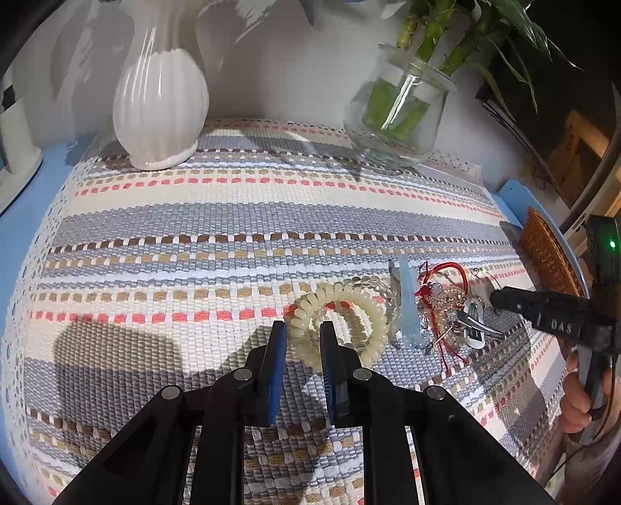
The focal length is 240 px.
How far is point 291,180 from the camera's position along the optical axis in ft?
0.711

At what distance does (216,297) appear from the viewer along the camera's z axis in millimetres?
133

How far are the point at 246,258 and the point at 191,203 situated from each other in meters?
0.069

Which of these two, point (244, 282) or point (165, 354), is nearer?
point (165, 354)

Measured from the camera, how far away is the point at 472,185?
0.387 m

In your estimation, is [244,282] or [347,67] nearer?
[244,282]

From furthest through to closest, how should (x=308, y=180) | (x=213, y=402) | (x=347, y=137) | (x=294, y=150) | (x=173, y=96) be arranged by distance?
(x=347, y=137), (x=294, y=150), (x=308, y=180), (x=173, y=96), (x=213, y=402)

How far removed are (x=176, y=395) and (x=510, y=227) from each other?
0.553 metres

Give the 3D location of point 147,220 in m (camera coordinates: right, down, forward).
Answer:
(-0.118, -0.034, 0.149)

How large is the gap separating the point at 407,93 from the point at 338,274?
0.225 m

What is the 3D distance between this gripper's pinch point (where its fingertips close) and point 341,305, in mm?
32

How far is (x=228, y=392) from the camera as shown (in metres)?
0.067

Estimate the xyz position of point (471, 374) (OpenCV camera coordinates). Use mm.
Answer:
(133, 88, 143)

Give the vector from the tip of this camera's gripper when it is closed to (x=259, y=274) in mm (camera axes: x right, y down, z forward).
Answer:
(-29, -29, 19)

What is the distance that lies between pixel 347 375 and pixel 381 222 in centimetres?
16.8

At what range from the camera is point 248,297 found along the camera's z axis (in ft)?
0.455

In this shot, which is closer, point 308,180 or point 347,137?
point 308,180

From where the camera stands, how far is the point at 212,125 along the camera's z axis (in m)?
0.251

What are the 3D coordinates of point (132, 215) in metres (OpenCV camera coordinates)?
(-0.135, -0.039, 0.148)

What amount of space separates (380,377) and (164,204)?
0.185 m

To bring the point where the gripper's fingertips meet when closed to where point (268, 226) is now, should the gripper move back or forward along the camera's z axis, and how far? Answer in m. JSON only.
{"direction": "forward", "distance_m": 0.044}

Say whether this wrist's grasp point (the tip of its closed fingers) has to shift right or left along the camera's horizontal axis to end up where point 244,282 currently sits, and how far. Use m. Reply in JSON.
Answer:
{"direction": "left", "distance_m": 0.038}

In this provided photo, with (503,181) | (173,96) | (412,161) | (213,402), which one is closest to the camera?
(213,402)

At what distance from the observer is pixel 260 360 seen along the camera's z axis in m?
0.089

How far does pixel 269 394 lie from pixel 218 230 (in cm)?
12.2

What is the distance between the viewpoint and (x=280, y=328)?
0.112 meters

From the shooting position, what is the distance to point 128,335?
0.338ft
